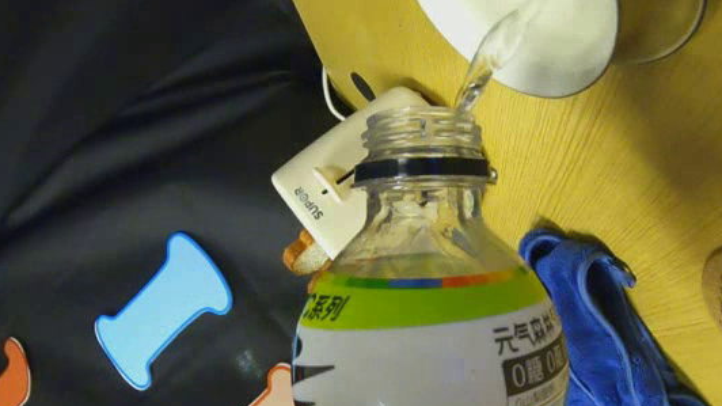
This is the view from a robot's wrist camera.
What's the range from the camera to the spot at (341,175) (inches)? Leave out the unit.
15.3
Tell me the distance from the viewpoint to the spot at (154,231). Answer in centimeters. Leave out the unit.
74.1
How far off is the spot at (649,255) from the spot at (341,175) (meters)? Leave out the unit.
0.267
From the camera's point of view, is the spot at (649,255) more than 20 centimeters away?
yes
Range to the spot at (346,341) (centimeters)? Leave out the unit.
7.4
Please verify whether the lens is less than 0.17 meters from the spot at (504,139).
no
